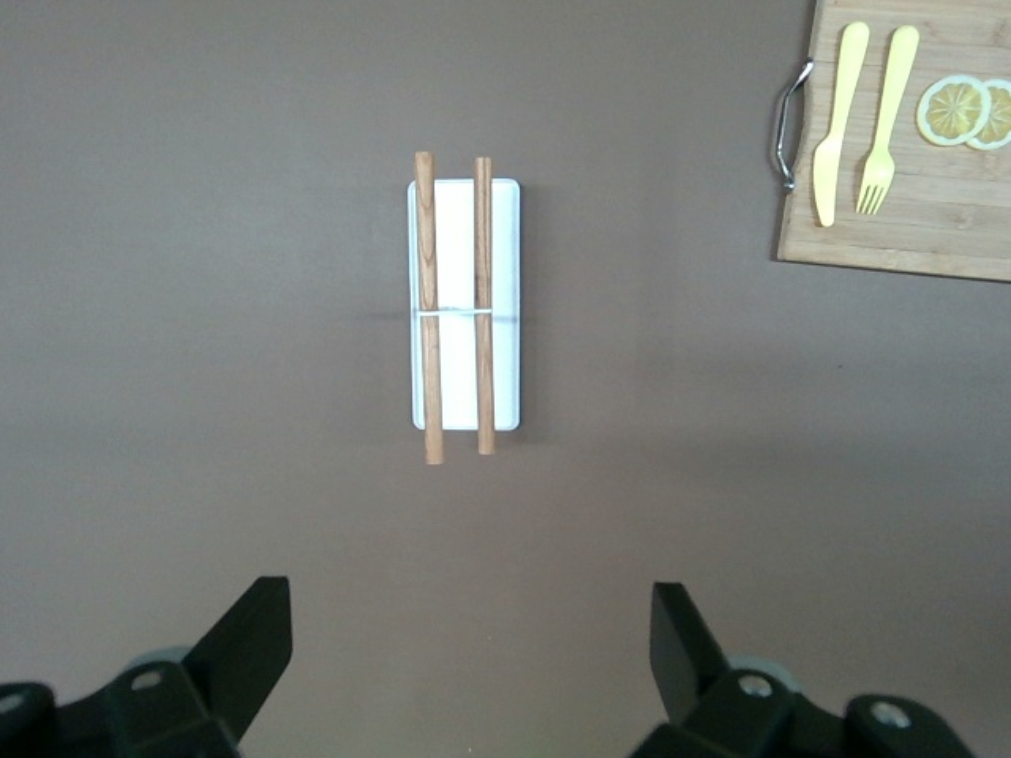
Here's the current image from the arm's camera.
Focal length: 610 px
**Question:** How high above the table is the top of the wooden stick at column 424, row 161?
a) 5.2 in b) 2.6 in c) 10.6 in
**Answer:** a) 5.2 in

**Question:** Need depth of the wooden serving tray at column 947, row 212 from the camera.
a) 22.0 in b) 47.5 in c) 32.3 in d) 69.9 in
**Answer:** a) 22.0 in

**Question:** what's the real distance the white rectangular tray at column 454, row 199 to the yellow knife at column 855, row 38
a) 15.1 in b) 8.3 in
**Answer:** a) 15.1 in

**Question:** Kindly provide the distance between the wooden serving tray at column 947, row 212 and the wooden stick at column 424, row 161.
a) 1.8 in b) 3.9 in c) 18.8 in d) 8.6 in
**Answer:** c) 18.8 in

